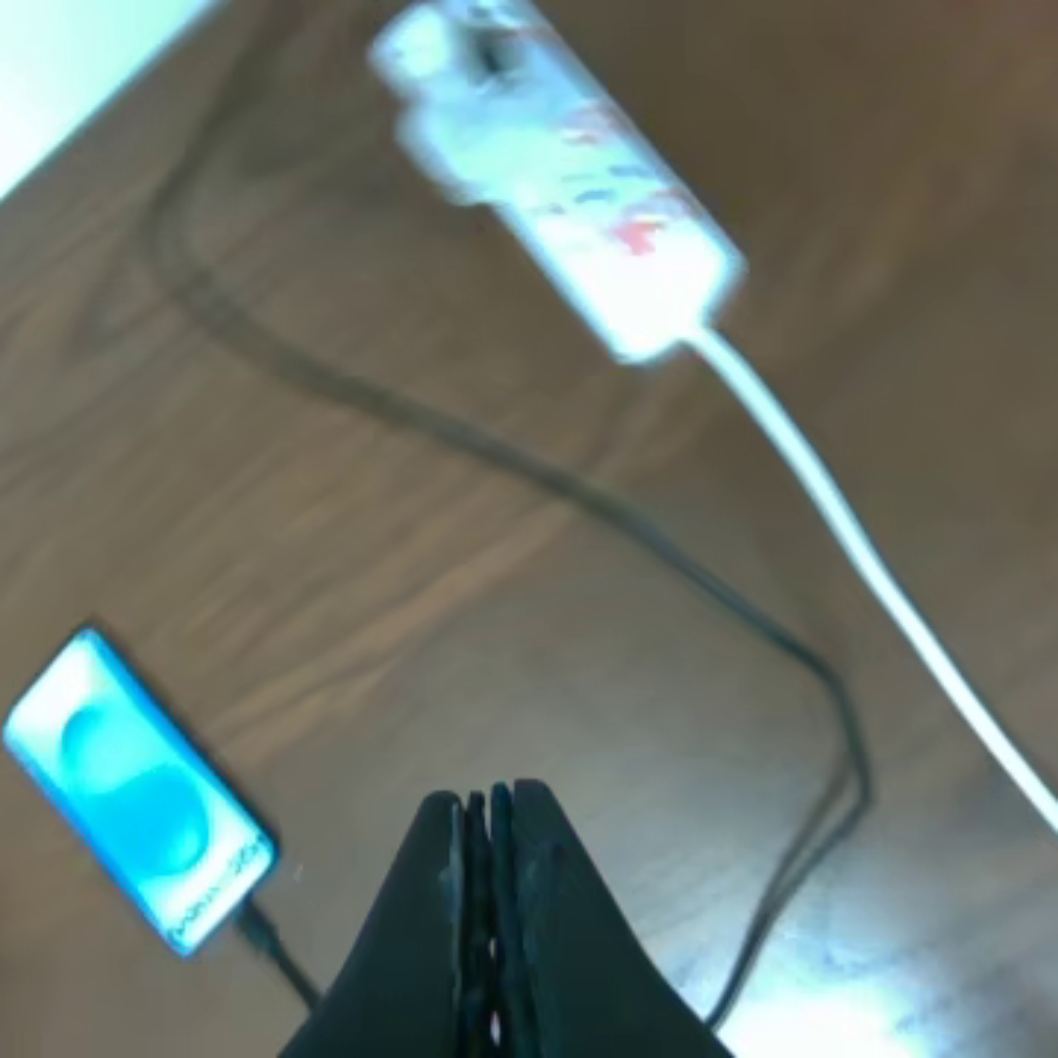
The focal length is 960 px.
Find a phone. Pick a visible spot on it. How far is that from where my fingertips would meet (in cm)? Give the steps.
Where the fingertips would meet: pixel (455, 874), depth ≈ 9.5 cm
Phone: pixel (139, 792), depth ≈ 47.8 cm
Forward = object depth − fingertip depth = 47.8 − 9.5 = 38.3 cm
Right of the fingertips ≈ -16.0 cm
Down from the fingertips ≈ 10.0 cm
Straight-line distance = √(forward² + right² + down²) = √(38.3² + (-16.0)² + 10.0²) = 42.7 cm
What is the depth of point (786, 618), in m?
0.418
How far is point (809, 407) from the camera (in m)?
0.424
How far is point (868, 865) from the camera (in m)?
0.399
